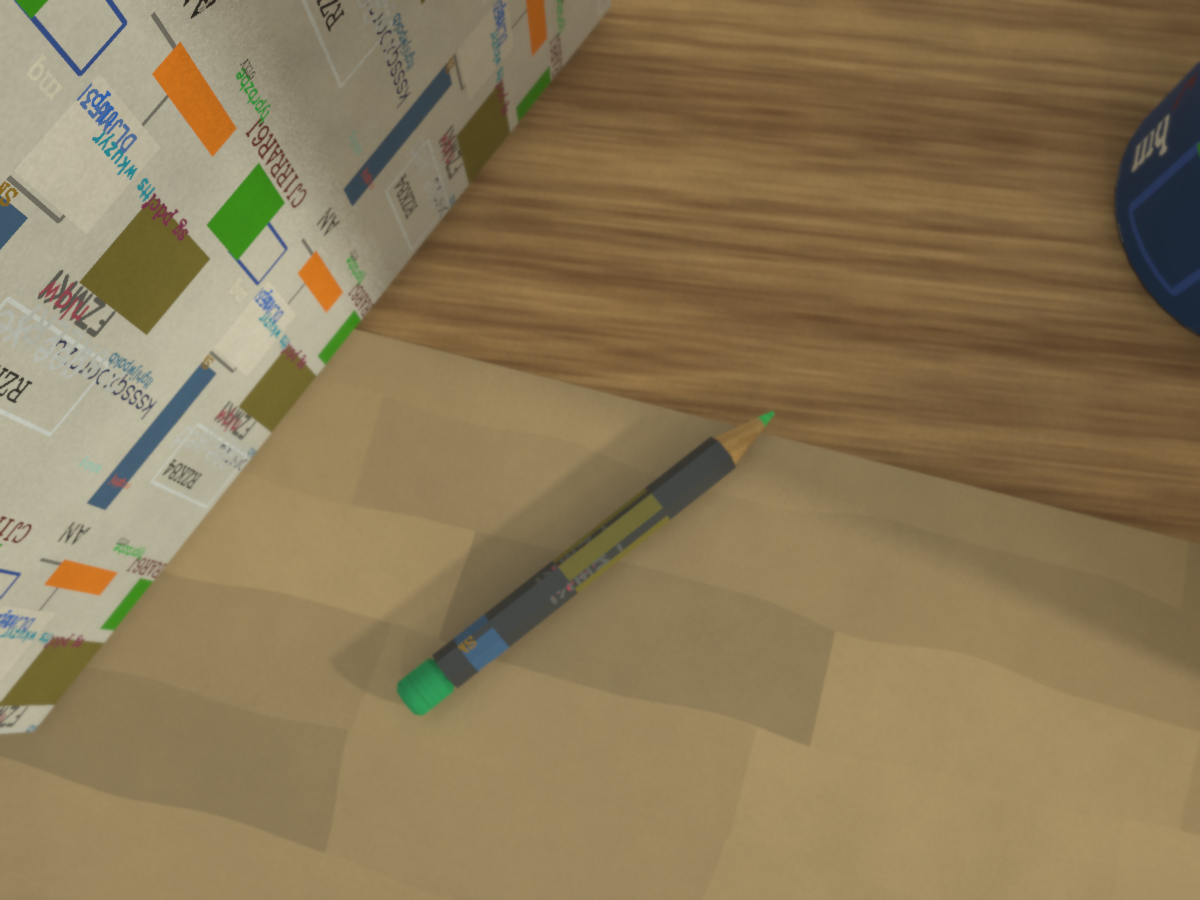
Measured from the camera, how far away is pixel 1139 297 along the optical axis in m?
0.251

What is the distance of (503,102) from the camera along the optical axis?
24.1 centimetres

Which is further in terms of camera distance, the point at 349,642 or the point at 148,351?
the point at 349,642

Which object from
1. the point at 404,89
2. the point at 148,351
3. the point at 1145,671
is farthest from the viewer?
the point at 1145,671

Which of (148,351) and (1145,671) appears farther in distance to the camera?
(1145,671)

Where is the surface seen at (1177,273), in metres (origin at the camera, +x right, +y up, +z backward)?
(0.117, 0.036, -0.234)

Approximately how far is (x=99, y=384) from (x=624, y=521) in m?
0.101

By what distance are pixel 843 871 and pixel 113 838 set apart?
142 millimetres

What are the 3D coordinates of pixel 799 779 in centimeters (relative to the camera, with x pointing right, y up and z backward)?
(3.9, -6.5, -22.8)

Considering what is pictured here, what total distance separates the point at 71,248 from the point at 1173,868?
22.1 cm

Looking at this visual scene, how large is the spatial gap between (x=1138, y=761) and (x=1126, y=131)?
136 mm

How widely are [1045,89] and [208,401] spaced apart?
19.2 cm

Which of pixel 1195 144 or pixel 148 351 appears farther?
pixel 1195 144

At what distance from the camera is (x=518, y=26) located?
0.736 feet

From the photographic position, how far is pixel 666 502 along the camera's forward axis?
23.1 centimetres

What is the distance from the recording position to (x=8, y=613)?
19.1cm

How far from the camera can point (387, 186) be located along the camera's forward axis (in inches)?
8.55

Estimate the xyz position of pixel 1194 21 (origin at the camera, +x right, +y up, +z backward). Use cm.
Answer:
(13.5, 9.8, -26.4)

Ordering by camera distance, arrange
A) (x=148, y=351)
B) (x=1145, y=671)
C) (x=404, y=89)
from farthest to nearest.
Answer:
(x=1145, y=671) → (x=404, y=89) → (x=148, y=351)

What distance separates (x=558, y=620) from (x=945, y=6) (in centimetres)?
16.4

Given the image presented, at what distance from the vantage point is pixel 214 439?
0.219 m

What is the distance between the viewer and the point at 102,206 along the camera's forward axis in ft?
0.483

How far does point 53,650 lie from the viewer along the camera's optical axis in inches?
8.44
